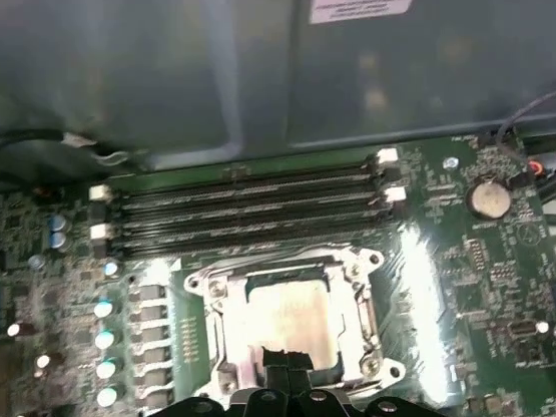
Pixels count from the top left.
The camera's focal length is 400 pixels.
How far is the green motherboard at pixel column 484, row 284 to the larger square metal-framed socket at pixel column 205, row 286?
14.5 cm.

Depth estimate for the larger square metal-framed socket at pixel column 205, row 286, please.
20.2 cm.

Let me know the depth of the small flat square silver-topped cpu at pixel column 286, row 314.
19.5 cm.

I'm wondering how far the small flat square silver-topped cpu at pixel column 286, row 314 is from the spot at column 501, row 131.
14.9 cm.

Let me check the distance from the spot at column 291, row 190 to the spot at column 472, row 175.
10.1 cm.

